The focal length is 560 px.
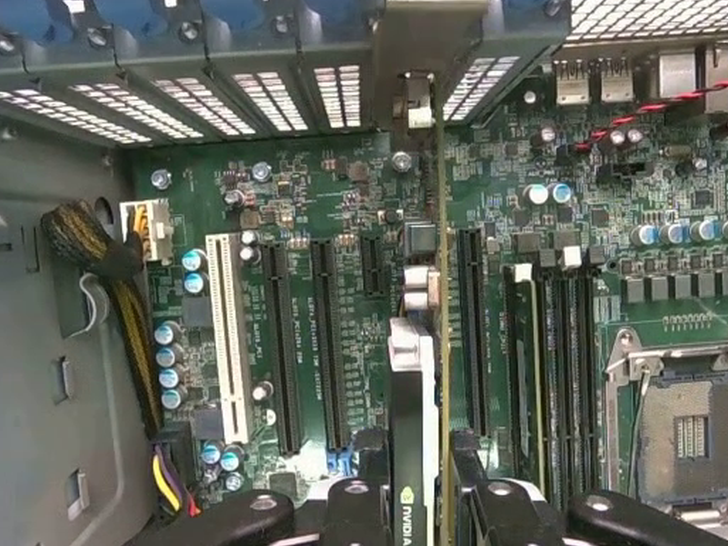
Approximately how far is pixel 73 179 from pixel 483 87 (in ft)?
0.471

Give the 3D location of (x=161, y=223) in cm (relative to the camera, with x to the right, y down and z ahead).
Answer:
(-7.8, -1.9, 21.8)

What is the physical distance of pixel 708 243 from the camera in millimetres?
237

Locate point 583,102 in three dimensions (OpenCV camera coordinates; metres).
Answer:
(0.087, -0.068, 0.218)

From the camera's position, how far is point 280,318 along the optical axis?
233 mm

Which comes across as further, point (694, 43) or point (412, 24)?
point (694, 43)

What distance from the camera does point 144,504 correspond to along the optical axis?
9.21 inches

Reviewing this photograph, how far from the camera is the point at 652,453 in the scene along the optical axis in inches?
9.54

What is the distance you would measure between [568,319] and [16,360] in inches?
7.93

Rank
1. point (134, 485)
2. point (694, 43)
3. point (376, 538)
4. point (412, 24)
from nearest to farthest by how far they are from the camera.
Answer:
point (376, 538)
point (412, 24)
point (694, 43)
point (134, 485)

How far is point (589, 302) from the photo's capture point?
0.768ft

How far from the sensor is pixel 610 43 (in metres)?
0.195

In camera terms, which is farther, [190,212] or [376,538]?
[190,212]

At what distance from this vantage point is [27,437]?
0.163 metres

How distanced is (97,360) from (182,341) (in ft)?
0.127

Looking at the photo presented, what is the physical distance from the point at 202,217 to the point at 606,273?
175 millimetres

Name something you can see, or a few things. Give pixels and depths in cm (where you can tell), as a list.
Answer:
- motherboard [600, 268]: 23.8 cm
- gpu [415, 355]

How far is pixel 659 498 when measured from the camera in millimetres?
244
